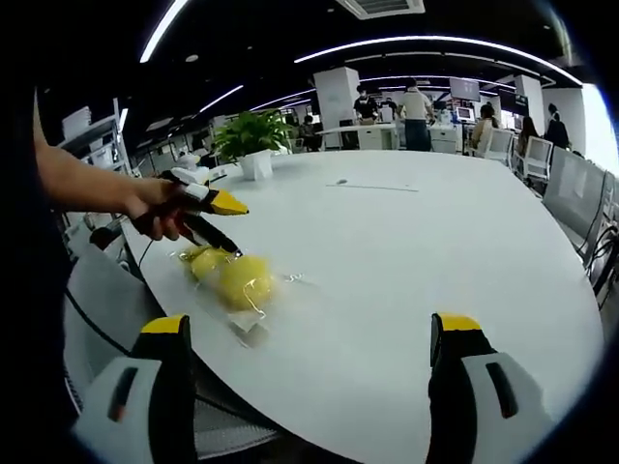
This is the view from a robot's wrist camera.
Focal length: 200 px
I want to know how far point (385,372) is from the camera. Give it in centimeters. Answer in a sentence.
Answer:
Seen from the camera, point (385,372) lies at a depth of 15.4 cm.
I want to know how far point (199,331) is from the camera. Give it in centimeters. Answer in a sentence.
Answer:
Seen from the camera, point (199,331) lies at a depth of 23.3 cm.
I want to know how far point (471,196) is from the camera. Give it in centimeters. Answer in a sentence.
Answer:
Seen from the camera, point (471,196) lies at a depth of 41.5 cm.
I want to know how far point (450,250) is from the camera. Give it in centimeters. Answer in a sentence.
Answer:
Seen from the camera, point (450,250) lies at a depth of 27.8 cm.
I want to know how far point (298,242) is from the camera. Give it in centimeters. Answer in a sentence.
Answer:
Seen from the camera, point (298,242) lies at a depth of 39.1 cm.
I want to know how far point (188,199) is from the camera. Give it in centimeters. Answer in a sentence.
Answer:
Seen from the camera, point (188,199) lies at a depth of 25.1 cm.
